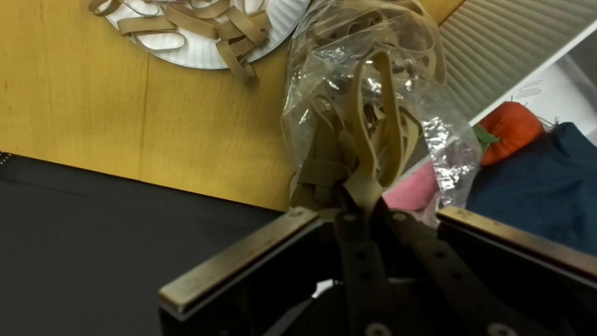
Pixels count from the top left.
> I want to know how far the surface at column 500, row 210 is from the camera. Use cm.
The depth is 38.6cm.
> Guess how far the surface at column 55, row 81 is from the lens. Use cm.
39.3cm, roughly.
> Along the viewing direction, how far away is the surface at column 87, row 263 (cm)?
I'd say 43.5cm.
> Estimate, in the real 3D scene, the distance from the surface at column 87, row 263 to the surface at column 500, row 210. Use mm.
About 504mm apart.
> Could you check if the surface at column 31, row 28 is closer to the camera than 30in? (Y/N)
Y
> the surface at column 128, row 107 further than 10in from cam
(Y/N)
Y
